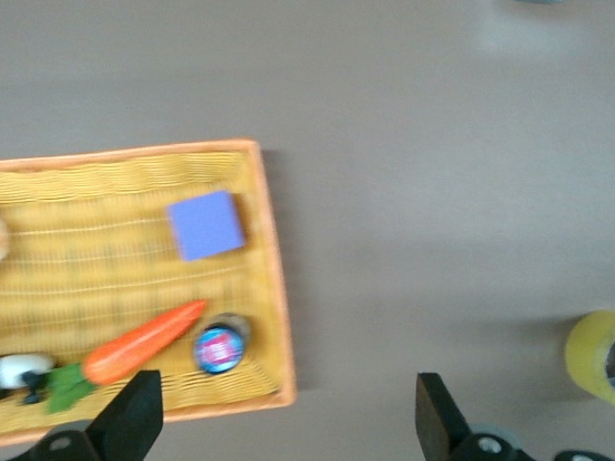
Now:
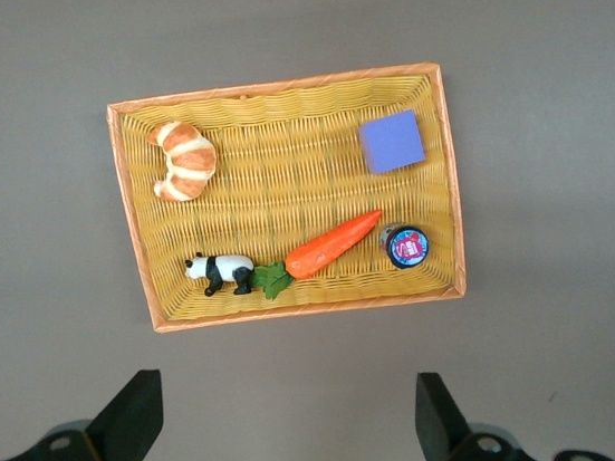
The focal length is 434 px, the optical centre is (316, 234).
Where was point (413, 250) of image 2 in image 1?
[224, 353]
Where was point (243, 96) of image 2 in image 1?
[28, 170]
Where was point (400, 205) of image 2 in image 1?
[229, 293]
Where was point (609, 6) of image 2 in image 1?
[448, 87]
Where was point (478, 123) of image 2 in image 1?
[317, 202]
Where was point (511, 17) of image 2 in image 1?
[350, 92]
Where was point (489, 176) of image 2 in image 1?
[332, 261]
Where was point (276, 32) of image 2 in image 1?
[88, 99]
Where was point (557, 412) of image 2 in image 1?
out of view
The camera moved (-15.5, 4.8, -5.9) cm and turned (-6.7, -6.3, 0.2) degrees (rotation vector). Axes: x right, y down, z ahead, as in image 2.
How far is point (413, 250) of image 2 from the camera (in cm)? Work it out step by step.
Same point in image 1: (224, 353)
Lens distortion: small
With the camera's turn undone = (224, 353) rotated by (6.7, 6.3, -0.2) degrees = (275, 299)
Shift in x = 275 - 413 = -138 px
Pixels from centre = 275 - 316 = -41 px
Depth = (focal length · move right - pixels from centre · move ahead) / shift = (434 · (-15.5) - (-41) · (-5.9)) / (-138) = (-6727 - 241.9) / (-138) = -6968.9 / (-138) = 50.5 cm
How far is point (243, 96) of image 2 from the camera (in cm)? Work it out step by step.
Same point in image 1: (28, 170)
Lens distortion: small
With the camera's turn undone = (28, 170) rotated by (6.7, 6.3, -0.2) degrees = (86, 124)
Shift in x = 86 - 243 = -157 px
Pixels from centre = 86 - 316 = -230 px
Depth = (focal length · move right - pixels from centre · move ahead) / shift = (434 · (-15.5) - (-230) · (-5.9)) / (-157) = (-6727 - 1357) / (-157) = -8084 / (-157) = 51.5 cm
